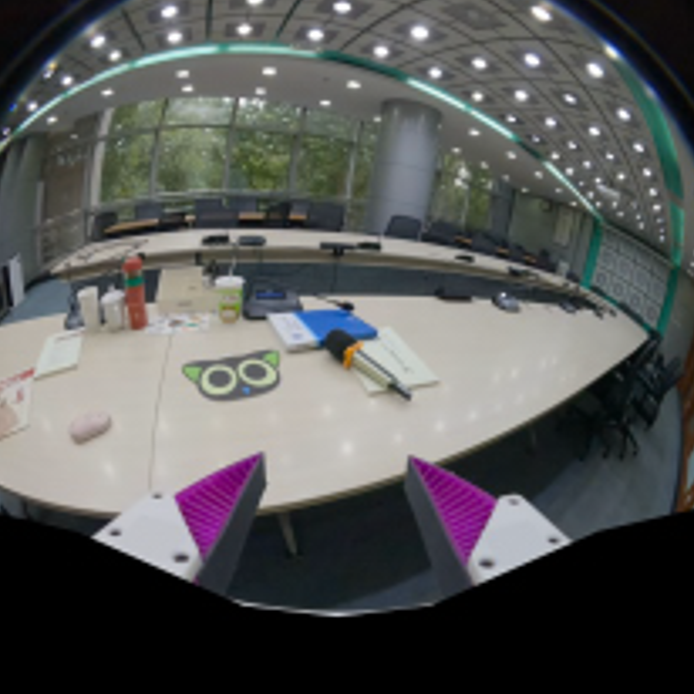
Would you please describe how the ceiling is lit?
By many small, bright lights
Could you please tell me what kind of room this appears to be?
It appears to be a large meeting or conference room.
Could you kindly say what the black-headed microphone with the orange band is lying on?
Some papers or booklets
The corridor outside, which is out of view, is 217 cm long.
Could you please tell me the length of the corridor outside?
217 cm
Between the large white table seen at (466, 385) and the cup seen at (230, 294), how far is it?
0.72 metres
